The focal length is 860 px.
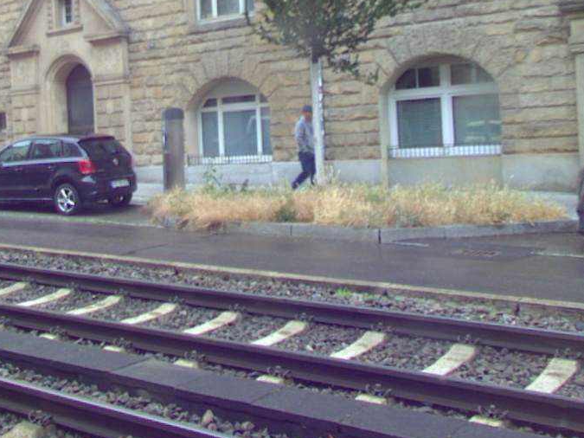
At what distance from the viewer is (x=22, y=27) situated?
69.2 ft

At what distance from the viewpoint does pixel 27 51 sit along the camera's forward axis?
825 inches

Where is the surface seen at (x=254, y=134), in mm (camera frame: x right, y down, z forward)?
(-832, -1789, 18956)

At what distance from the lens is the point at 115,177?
1533 cm

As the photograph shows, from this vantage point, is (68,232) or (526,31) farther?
(526,31)

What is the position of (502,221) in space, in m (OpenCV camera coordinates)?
(2.74, -0.01, 12.44)

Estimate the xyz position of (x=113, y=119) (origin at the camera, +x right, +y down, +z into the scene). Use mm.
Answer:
(-4166, -2246, 19862)

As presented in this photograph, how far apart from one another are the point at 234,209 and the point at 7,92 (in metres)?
11.5

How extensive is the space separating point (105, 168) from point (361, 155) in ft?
16.5

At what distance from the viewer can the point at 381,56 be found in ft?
54.8

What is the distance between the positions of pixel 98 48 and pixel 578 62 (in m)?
10.4

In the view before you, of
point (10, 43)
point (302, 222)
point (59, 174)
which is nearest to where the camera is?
point (302, 222)

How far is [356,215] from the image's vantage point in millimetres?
12121

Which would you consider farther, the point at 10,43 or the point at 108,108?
the point at 10,43

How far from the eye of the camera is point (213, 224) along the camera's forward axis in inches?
515

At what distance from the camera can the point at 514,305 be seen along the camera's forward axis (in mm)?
15818

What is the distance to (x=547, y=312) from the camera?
618 inches

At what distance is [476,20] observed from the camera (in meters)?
15.8

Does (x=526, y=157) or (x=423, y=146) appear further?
(x=423, y=146)

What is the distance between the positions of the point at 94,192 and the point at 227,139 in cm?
503

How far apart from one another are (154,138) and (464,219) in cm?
917

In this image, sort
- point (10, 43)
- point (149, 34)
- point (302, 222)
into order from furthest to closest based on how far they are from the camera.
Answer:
point (10, 43), point (149, 34), point (302, 222)

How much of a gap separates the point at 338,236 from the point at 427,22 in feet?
19.1
